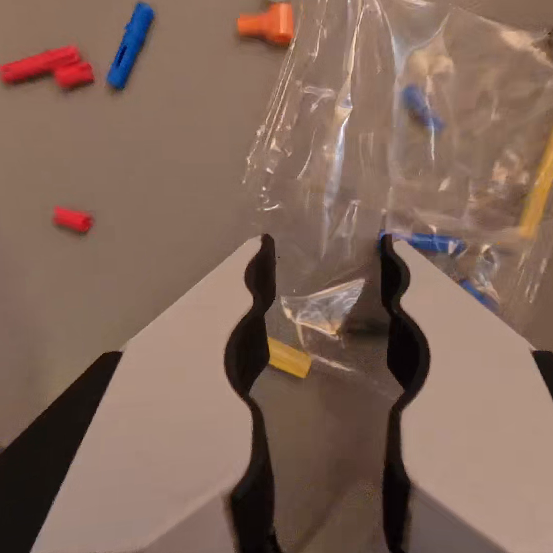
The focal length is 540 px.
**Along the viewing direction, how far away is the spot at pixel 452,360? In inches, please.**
3.5in

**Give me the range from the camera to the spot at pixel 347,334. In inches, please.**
6.4in

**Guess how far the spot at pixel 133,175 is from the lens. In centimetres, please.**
16.8cm

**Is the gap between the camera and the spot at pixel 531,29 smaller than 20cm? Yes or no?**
Yes

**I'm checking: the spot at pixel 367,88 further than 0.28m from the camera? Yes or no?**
No

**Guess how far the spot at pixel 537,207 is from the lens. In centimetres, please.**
15.1cm

